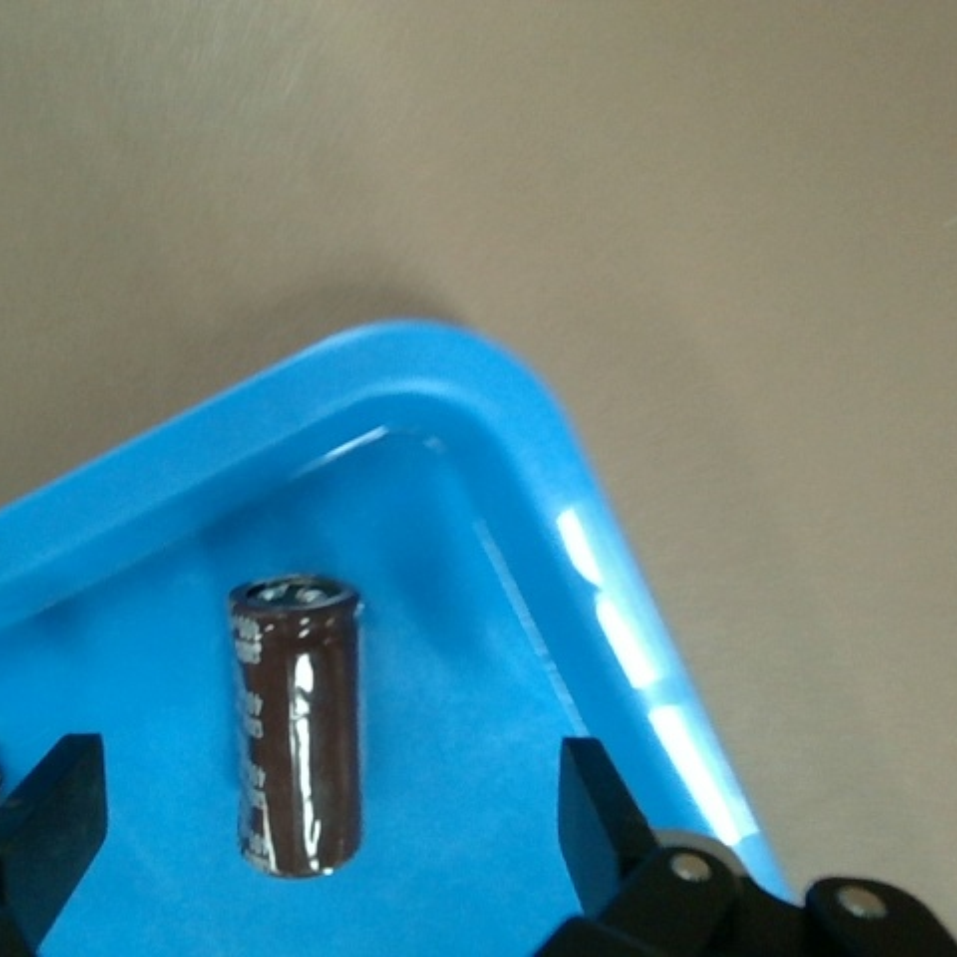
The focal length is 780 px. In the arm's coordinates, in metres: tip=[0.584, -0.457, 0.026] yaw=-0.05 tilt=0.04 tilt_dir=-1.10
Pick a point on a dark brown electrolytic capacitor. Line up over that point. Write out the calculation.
Dark brown electrolytic capacitor: at (298, 728)
Going straight down, the gripper lands at: (333, 771)
Error right in the image ≈ -0.007 m
Error up in the image ≈ 0.012 m
Image right, in the arm's axes = (cos(yaw), sin(yaw)) = (cos(-0.05), sin(-0.05)) = (0.999, -0.050)
Image up, in the arm's axes = (-sin(yaw), cos(yaw)) = (0.050, 0.999)
Move = error right × image right + error up × image up = -0.007 × (0.999, -0.050) + 0.012 × (0.050, 0.999) = (-0.006, 0.012) m
Goal = tip + move = (0.584, -0.457) + (-0.006, 0.012) = (0.578, -0.445) m
Distance to move = √((-0.006)² + 0.012²) = 0.013 m
Lined up before the move (within 0.02 m)? 0.013 < 0.02, so yes
